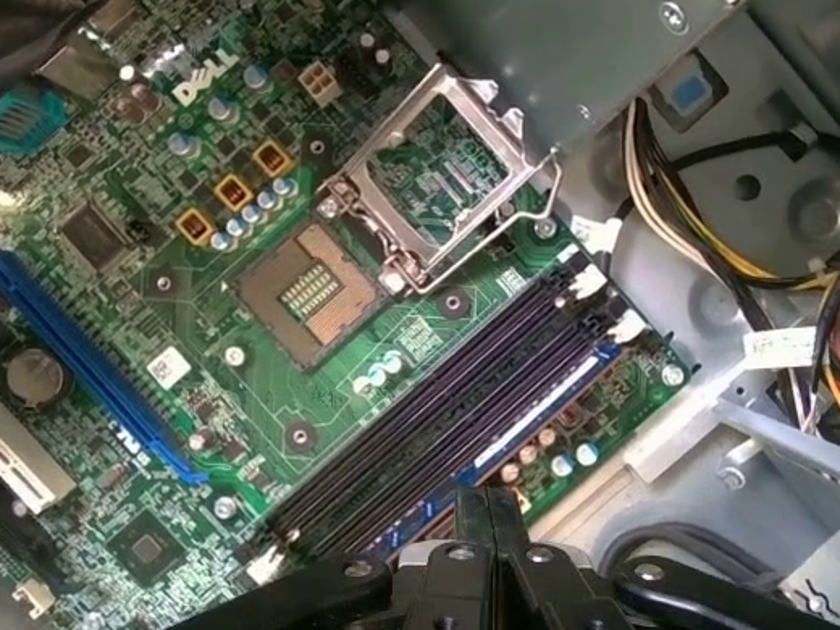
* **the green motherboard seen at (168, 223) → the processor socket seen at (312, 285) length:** 6 centimetres.
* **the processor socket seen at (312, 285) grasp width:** 4 centimetres.
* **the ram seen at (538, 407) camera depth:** 21 centimetres.
